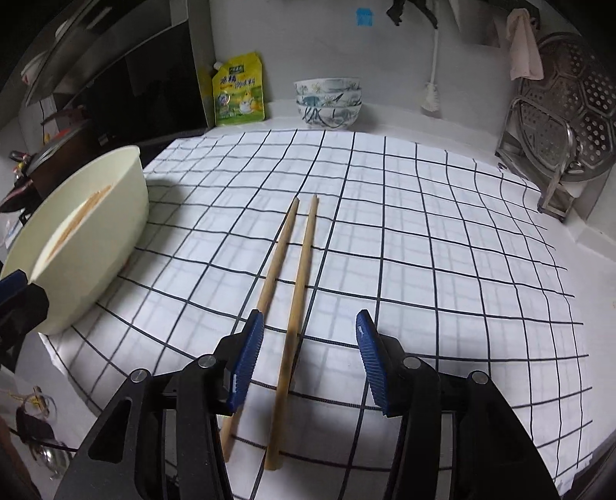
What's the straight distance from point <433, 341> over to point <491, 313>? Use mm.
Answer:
About 64mm, straight-line.
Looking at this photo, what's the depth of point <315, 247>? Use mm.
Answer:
About 200mm.
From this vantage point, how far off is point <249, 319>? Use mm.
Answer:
Roughly 109mm from the viewpoint.
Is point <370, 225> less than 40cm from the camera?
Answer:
Yes
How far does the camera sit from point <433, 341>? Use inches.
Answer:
I'd say 5.5in.
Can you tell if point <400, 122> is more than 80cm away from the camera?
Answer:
No
